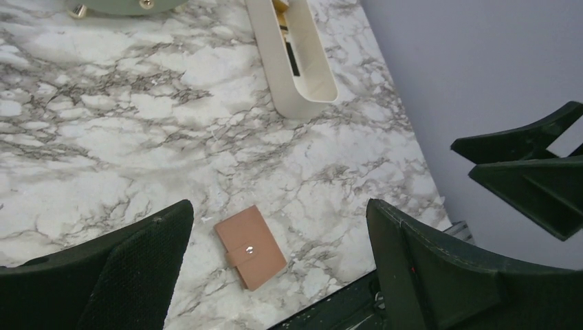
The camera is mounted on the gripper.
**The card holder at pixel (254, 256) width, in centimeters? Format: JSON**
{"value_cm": 7.8}

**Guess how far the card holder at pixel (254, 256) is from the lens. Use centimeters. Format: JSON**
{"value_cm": 43.1}

